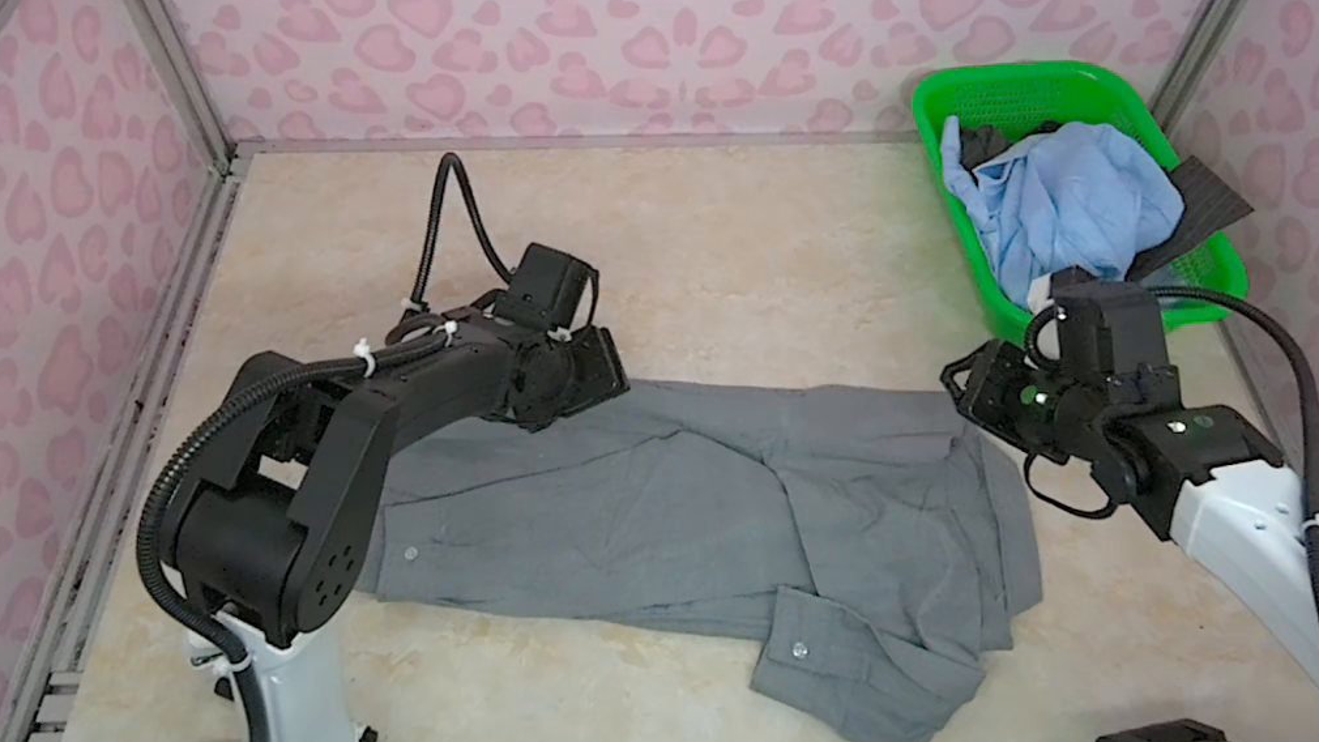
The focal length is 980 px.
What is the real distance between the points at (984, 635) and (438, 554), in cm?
47.7
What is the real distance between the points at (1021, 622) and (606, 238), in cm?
57.2
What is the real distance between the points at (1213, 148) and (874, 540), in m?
0.664
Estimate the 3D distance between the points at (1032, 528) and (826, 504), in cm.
19.0
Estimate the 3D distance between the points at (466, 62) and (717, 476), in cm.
56.9
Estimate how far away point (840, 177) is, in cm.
119.6
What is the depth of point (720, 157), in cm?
121.8
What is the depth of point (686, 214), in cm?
115.7
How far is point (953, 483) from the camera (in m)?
0.919
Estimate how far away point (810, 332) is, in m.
1.055
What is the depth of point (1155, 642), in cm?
84.6
